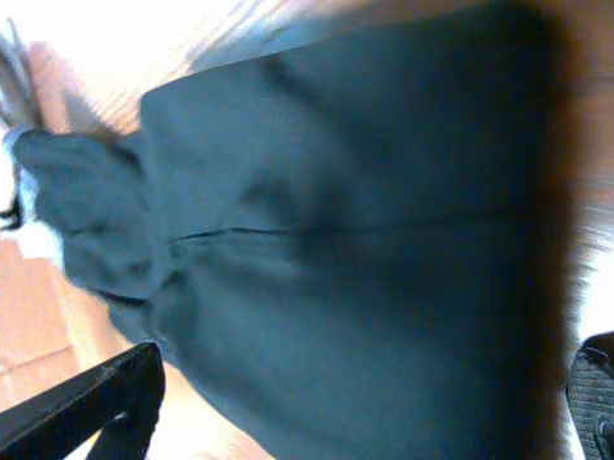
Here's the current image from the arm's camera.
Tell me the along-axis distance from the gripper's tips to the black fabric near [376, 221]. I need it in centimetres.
Approximately 2.8 centimetres.
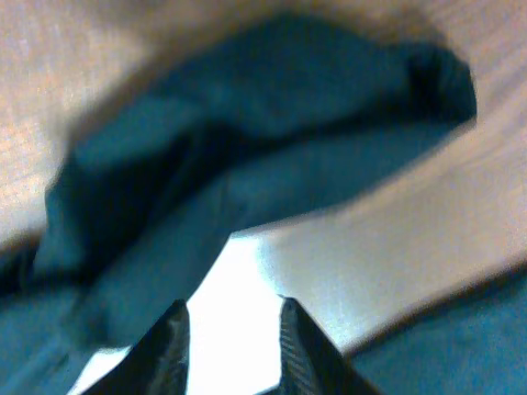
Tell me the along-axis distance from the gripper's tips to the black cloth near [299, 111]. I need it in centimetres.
Approximately 10.8 centimetres.
